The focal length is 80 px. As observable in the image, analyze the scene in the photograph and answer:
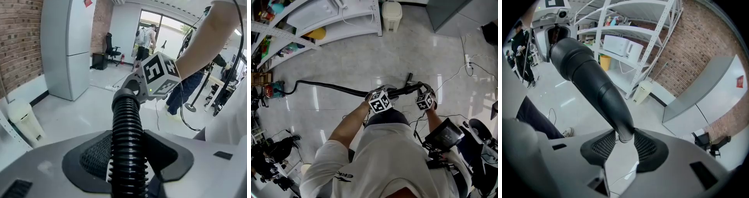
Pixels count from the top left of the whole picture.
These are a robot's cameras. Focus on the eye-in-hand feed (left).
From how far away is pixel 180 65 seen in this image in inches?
7.71

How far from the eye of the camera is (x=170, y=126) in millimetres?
1113

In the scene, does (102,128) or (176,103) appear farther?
(176,103)

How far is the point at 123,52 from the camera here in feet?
10.618

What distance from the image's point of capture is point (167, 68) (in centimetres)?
14.7

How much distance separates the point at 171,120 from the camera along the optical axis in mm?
1197

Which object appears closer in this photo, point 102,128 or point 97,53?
point 102,128

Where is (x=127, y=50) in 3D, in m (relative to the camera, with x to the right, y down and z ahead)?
(0.156, -2.002, 3.176)

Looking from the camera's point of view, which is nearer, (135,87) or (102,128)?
(135,87)

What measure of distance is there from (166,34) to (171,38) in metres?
0.277

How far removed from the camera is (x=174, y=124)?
1.143m

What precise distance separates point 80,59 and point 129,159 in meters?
1.256

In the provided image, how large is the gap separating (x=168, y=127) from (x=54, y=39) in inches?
72.22

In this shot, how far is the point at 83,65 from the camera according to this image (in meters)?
1.123

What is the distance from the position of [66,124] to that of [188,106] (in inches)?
84.52

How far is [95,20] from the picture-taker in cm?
169.9

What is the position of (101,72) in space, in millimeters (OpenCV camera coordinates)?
(-627, -757, 2291)
